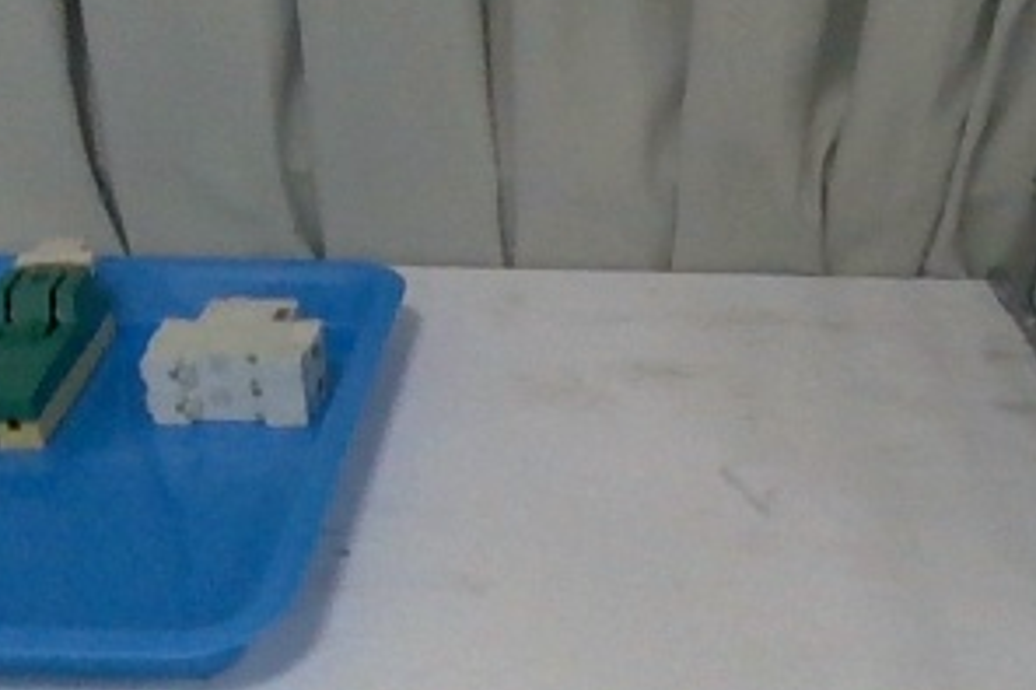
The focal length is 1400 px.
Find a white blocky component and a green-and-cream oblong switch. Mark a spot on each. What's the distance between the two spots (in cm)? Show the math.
White blocky component: at (236, 366), depth ≈ 63.7 cm
Green-and-cream oblong switch: at (26, 355), depth ≈ 65.1 cm
Offset in the image plane ≈ 10.3 cm
Depth offset = 65.1 - 63.7 = 1.4 cm
Total distance = √(offset in the image plane² + depth offset²) = √(10.3² + 1.4²) = 10.4 cm
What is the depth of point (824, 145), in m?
0.762
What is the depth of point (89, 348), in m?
0.687
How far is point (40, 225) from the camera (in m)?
0.795
